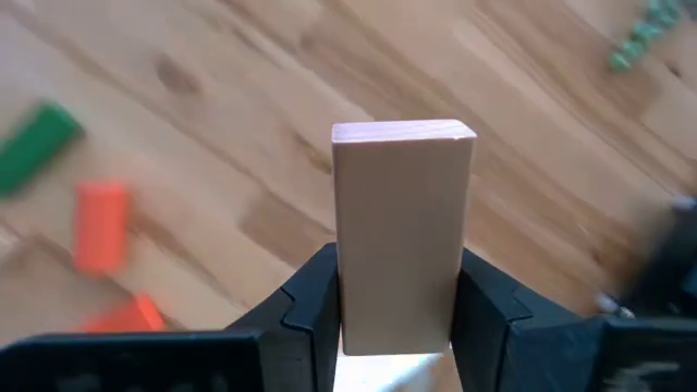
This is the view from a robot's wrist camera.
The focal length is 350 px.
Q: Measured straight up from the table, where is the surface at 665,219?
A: 0 mm
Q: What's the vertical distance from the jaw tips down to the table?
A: 174 mm
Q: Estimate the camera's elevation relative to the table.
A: 280 mm
